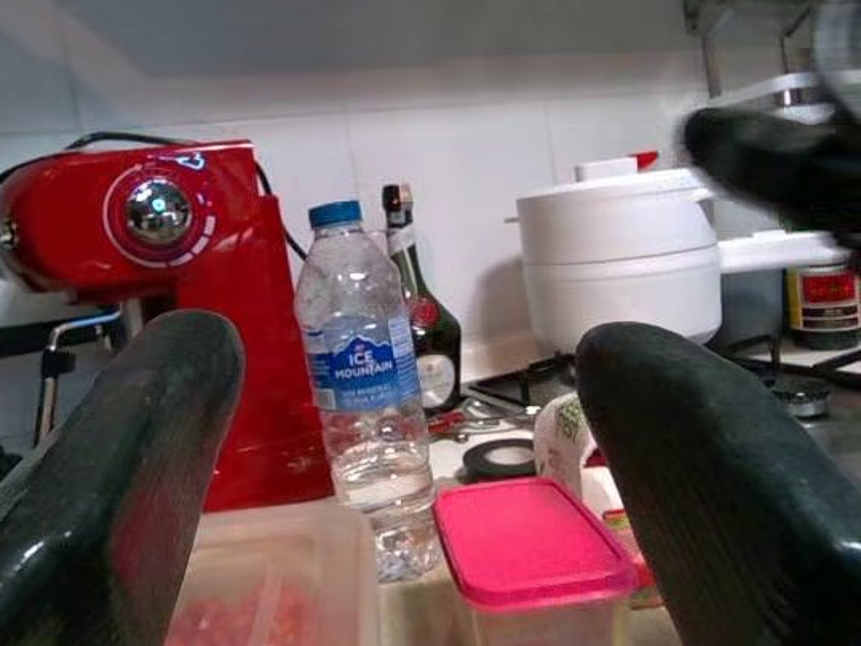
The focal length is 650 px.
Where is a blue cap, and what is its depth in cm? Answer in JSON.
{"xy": [336, 215], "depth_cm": 36.7}
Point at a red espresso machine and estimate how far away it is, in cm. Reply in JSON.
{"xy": [237, 271], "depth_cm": 48.0}
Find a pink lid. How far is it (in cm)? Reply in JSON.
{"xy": [534, 547], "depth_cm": 25.2}
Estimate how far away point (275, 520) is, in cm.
33.5
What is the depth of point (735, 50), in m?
0.908
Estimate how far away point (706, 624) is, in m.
0.071
